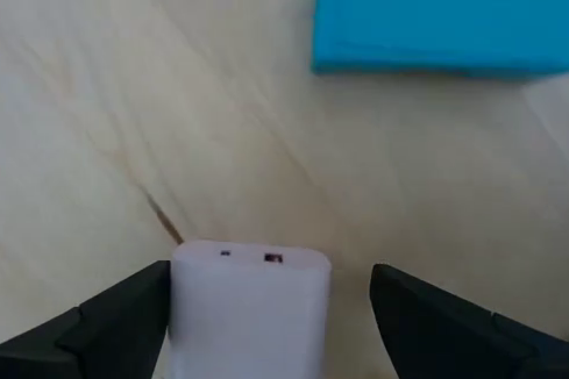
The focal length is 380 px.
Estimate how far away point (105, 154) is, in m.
0.117
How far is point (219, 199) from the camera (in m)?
0.115
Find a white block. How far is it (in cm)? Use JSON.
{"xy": [249, 320], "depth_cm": 9.6}
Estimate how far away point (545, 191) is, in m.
0.104
